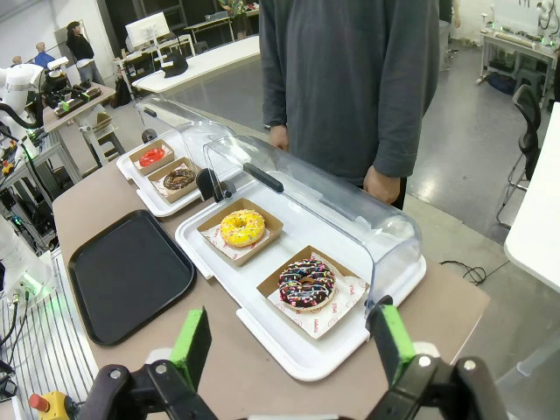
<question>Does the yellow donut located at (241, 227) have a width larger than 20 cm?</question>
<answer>no</answer>
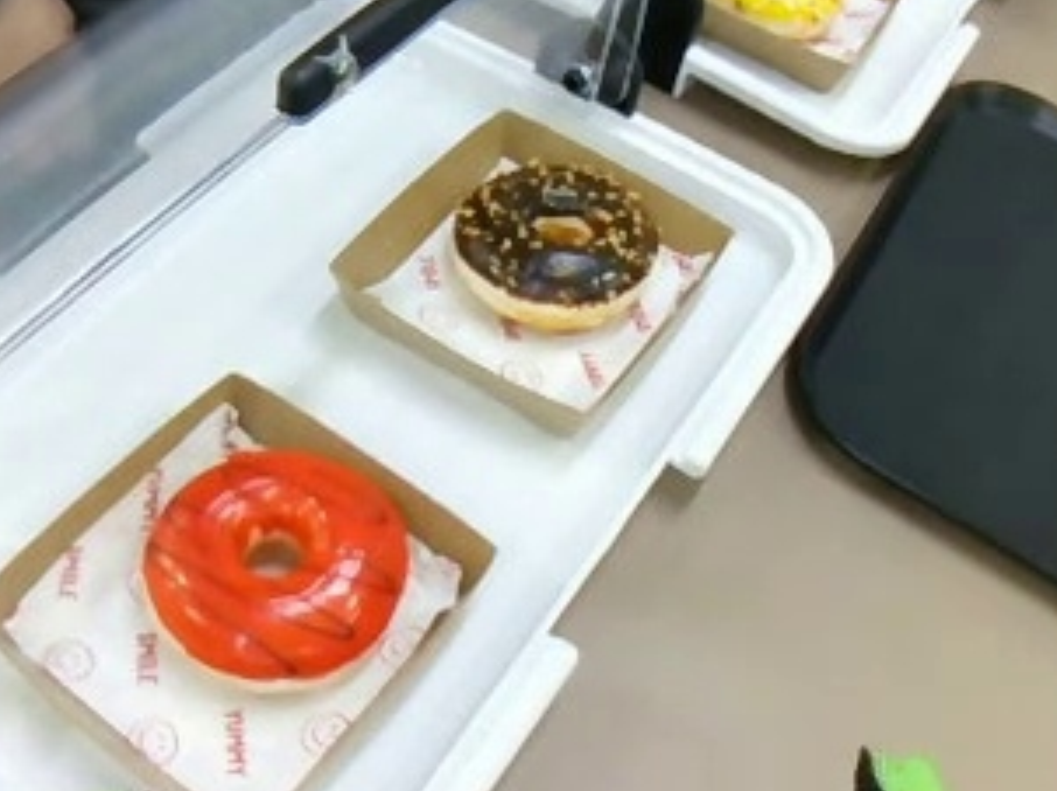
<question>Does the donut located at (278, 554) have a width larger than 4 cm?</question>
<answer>yes</answer>
